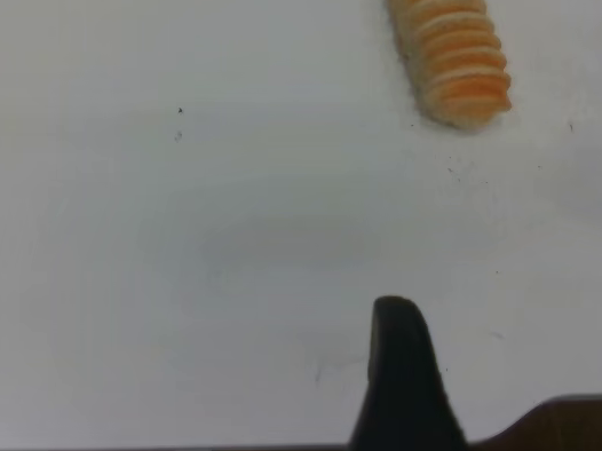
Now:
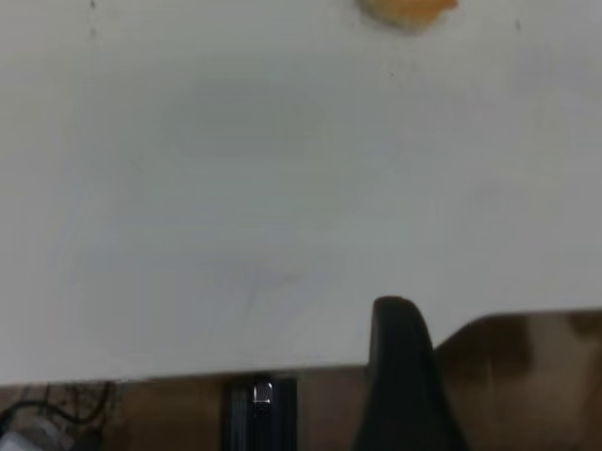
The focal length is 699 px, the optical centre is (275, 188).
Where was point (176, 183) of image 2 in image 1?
[249, 265]
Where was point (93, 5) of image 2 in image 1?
[180, 111]
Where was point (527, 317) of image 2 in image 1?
[598, 406]
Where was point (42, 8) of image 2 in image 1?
[136, 113]
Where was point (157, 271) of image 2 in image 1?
[229, 347]
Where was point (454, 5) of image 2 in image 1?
[508, 107]
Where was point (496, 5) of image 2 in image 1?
[547, 109]
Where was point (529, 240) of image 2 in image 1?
[596, 328]
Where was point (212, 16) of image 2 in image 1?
[284, 119]
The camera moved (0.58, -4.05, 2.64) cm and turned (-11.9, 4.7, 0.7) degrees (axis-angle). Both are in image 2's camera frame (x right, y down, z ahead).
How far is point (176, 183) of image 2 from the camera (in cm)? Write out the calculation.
In image 1: (249, 265)
Lens distortion: small
With the camera's turn undone = (249, 265) rotated by (11.9, -4.7, -0.7) degrees = (191, 120)
Disparity in y = 120 - 183 = -63 px
Pixels from centre = 120 - 188 = -68 px
Depth = (focal length * move down - pixels from centre * move ahead) / disparity = (699 * (-4.05) - (-68) * 2.64) / (-63) = (-2830.95 - (-179.52)) / (-63) = -2651.43 / (-63) = 42.1 cm
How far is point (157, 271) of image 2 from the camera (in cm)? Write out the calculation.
In image 1: (229, 347)
Lens distortion: small
With the camera's turn undone = (229, 347) rotated by (11.9, -4.7, -0.7) degrees = (174, 201)
Disparity in y = 201 - 271 = -70 px
Pixels from centre = 201 - 188 = 13 px
Depth = (focal length * move down - pixels from centre * move ahead) / disparity = (699 * (-4.05) - 13 * 2.64) / (-70) = (-2830.95 - 34.32) / (-70) = -2865.27 / (-70) = 40.9 cm
